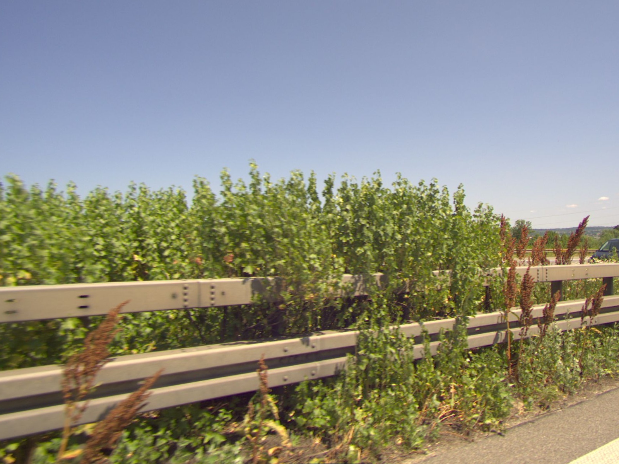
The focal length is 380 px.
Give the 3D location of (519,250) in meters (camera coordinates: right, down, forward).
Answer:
(2.81, 0.23, 4.93)

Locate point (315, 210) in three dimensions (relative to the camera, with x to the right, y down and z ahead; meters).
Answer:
(0.06, -0.17, 3.28)

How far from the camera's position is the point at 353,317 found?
11.1ft

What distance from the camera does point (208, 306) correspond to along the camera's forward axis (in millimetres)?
2650

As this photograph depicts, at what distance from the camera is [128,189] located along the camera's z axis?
13.1ft

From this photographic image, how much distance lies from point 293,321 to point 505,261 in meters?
3.07

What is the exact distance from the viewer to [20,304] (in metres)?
2.21

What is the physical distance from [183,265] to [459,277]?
8.37 ft

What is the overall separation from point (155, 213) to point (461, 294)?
3.01 meters

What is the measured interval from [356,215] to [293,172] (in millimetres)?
713

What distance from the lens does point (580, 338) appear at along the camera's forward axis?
4494 mm

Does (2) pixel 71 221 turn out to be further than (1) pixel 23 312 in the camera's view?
Yes

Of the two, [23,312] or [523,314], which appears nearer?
[23,312]

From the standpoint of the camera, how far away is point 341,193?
333 cm

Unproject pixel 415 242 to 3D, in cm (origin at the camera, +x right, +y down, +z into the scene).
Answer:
(85, 8, 300)

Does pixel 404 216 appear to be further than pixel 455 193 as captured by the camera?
No

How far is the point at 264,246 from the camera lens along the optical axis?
2761 millimetres

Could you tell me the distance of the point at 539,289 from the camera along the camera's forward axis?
5.29m

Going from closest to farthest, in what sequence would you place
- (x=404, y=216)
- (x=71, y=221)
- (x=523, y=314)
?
(x=404, y=216), (x=71, y=221), (x=523, y=314)

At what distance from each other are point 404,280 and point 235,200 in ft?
5.04

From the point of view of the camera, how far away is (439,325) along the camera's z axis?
133 inches

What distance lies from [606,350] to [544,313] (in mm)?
1024

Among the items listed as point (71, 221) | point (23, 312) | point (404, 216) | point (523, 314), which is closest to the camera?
point (23, 312)
